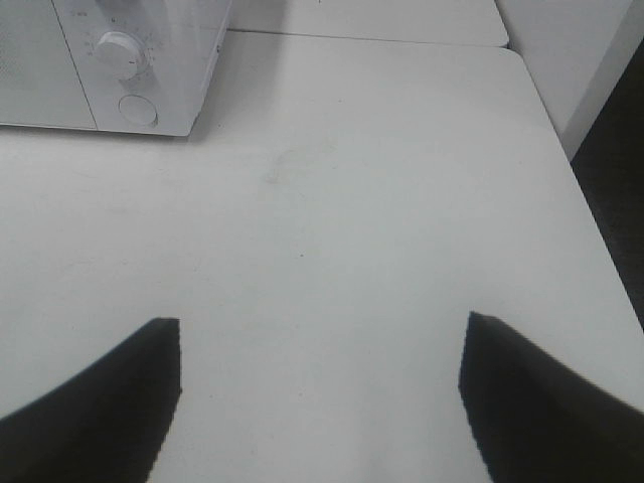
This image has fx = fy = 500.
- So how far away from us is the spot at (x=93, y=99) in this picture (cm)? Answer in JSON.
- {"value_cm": 48.4}
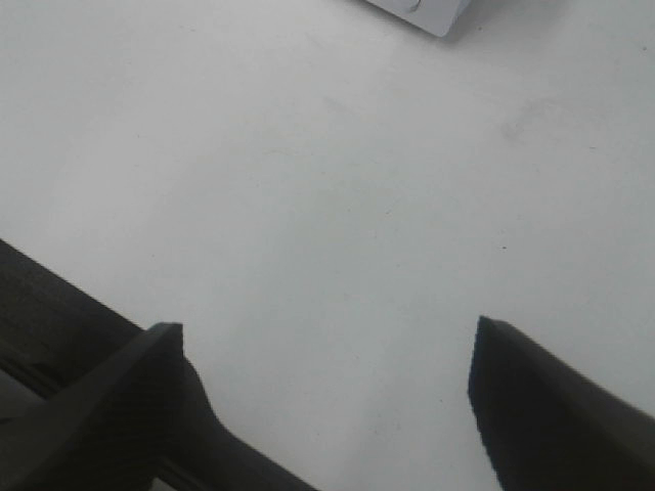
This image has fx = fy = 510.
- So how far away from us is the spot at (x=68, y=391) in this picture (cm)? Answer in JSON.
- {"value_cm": 8.4}
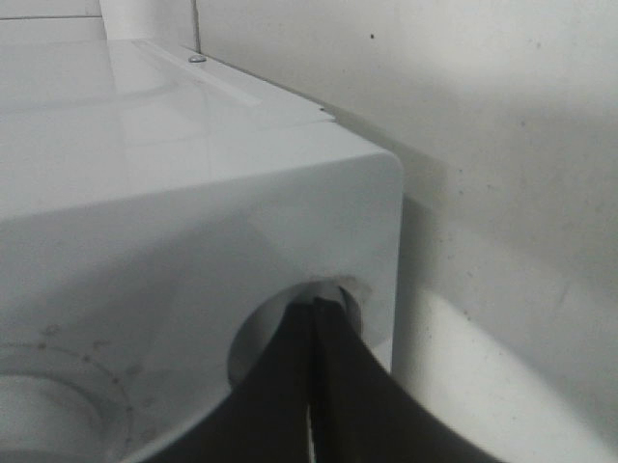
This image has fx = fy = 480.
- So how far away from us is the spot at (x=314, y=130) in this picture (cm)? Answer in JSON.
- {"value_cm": 12.7}
